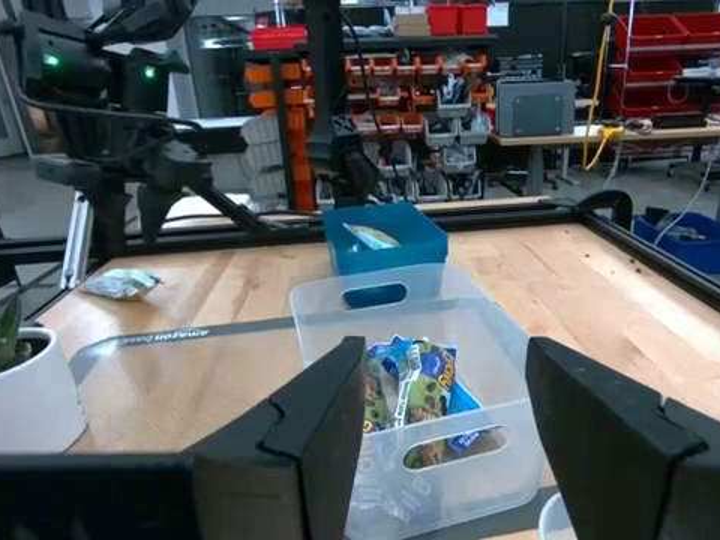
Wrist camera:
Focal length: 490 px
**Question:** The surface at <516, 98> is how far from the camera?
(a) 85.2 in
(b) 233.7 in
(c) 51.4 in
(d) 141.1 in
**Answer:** (a) 85.2 in

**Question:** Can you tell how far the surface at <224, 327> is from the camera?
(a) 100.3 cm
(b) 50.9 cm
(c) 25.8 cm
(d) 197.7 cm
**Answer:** (b) 50.9 cm

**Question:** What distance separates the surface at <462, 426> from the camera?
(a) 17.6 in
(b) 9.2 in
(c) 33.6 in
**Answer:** (b) 9.2 in

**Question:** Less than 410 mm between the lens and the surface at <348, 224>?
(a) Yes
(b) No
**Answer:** (b) No

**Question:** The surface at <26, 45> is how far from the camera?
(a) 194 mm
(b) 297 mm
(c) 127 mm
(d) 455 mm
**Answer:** (d) 455 mm

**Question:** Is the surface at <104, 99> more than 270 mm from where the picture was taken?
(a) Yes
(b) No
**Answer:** (a) Yes

